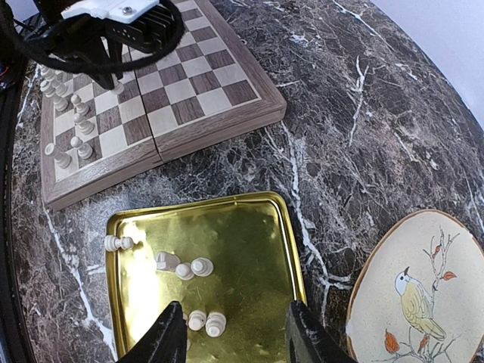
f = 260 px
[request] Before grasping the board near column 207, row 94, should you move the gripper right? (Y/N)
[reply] N
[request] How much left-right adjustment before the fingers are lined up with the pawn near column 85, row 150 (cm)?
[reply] Estimate: 15.6 cm left.
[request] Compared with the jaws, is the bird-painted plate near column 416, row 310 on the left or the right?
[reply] Should be right.
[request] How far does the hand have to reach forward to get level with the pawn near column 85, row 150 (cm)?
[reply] 16.5 cm along the approach axis.
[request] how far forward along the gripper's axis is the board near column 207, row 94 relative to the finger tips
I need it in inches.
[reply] About 8.8 in.
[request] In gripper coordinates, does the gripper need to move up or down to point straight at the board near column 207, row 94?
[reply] The gripper should go up.
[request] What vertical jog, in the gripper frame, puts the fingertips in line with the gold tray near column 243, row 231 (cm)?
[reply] The gripper should go 5.6 cm down.
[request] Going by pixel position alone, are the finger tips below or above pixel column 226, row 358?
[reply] The finger tips appear above pixel column 226, row 358 in the frame.
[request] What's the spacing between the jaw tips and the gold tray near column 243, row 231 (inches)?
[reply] That's about 5.7 in.
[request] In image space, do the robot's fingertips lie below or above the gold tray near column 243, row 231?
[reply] The robot's fingertips appear below the gold tray near column 243, row 231 in the photo.
